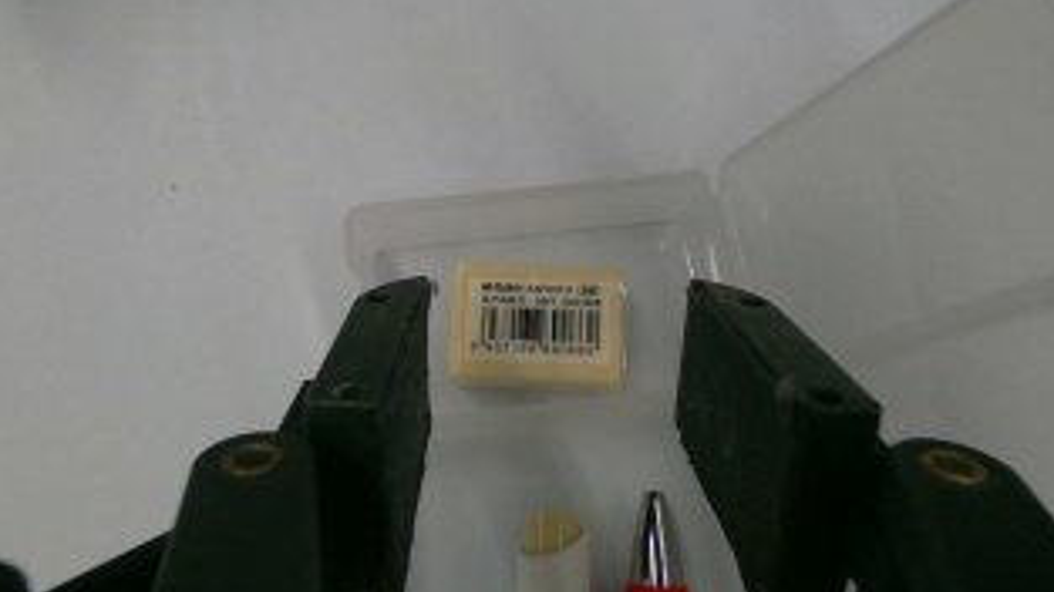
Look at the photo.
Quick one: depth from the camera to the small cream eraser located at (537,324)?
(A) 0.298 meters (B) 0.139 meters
(B) 0.139 meters
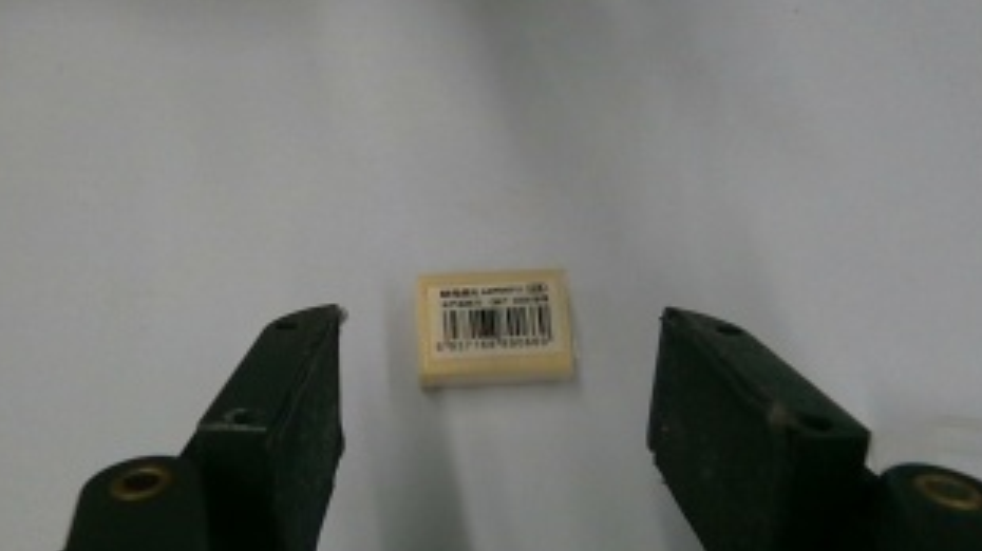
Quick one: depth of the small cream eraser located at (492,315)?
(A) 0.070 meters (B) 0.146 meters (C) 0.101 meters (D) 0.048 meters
(B) 0.146 meters
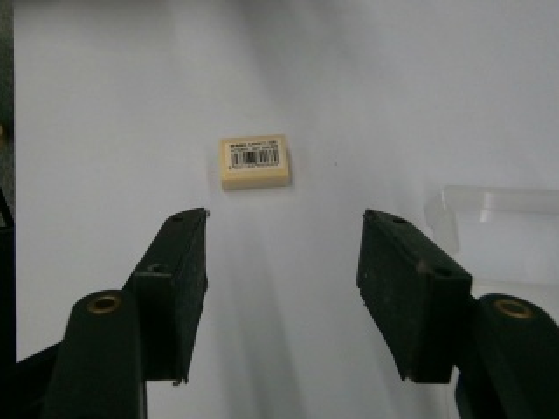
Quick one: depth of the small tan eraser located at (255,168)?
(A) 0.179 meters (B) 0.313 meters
(A) 0.179 meters
